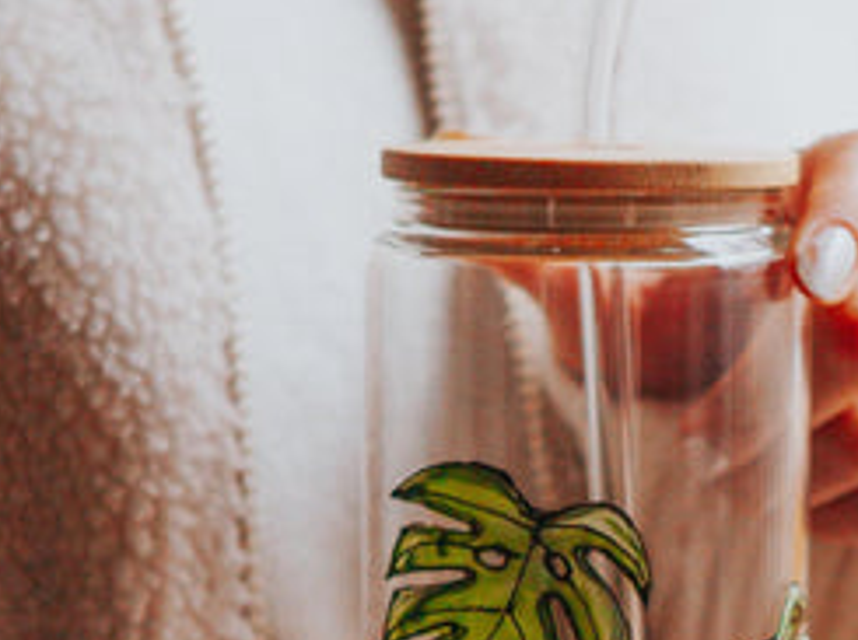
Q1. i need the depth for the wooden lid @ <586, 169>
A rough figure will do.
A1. Around 584 millimetres

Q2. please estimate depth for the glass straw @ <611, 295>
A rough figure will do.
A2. Around 618 millimetres

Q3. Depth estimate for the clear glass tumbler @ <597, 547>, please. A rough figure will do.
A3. Around 598 millimetres

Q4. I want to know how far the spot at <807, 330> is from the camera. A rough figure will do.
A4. Around 644 millimetres

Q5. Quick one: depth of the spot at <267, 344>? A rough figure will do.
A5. Around 683 millimetres

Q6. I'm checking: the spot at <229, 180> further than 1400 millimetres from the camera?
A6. No

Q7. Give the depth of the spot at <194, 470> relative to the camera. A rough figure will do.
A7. Around 673 millimetres

